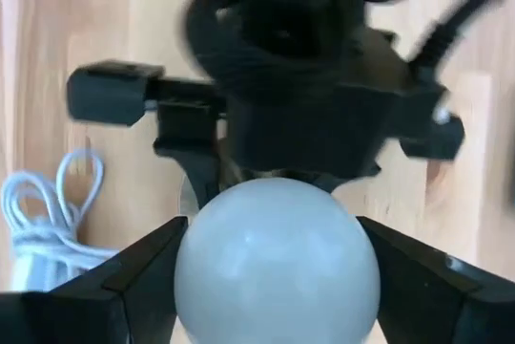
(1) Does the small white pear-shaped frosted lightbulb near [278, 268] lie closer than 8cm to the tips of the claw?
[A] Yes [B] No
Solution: [A]
